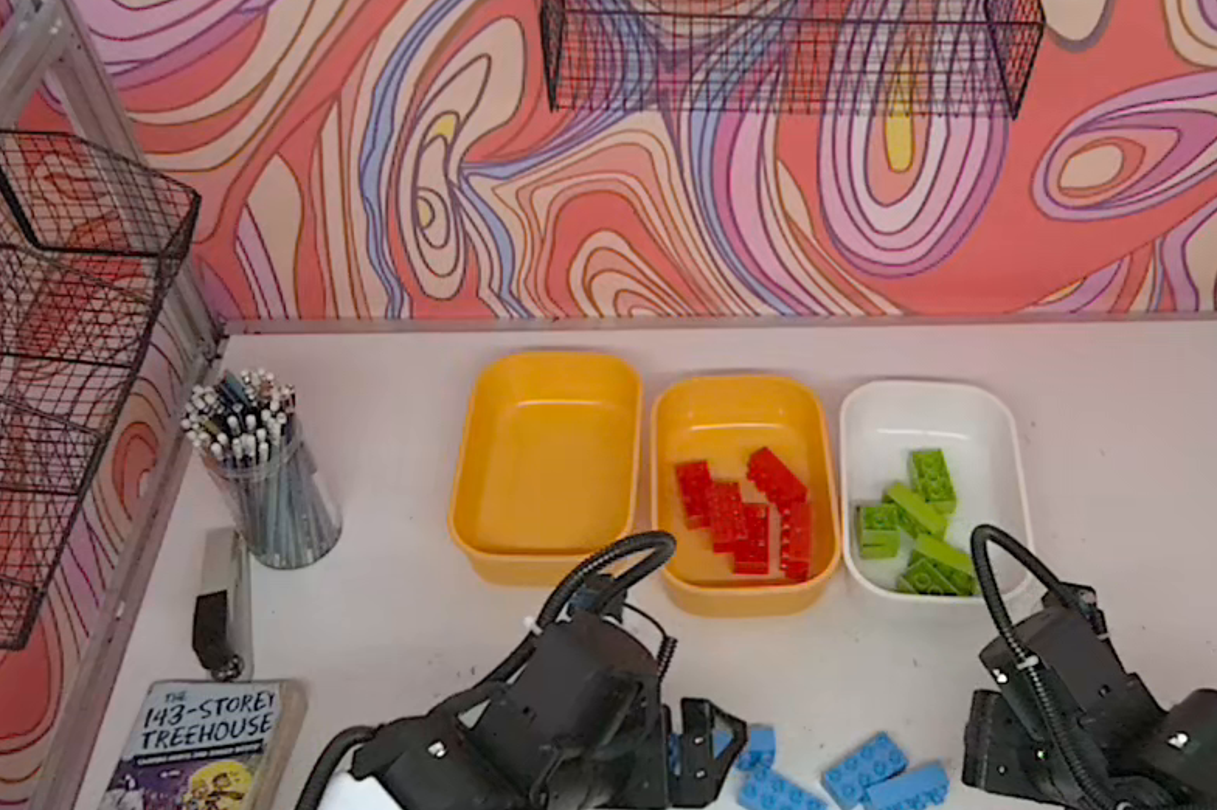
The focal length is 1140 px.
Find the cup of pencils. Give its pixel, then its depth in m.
(244, 427), 0.915 m
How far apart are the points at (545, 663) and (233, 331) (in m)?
0.823
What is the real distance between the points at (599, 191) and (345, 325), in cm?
34.7
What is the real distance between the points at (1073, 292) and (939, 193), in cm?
21.4
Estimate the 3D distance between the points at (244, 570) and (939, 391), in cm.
67.3
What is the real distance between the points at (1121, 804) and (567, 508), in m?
0.618
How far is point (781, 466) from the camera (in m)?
1.094
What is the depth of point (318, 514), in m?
1.030
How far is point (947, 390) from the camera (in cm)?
111.1
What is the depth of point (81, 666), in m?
1.028
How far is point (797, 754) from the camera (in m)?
0.926
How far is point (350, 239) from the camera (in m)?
1.203
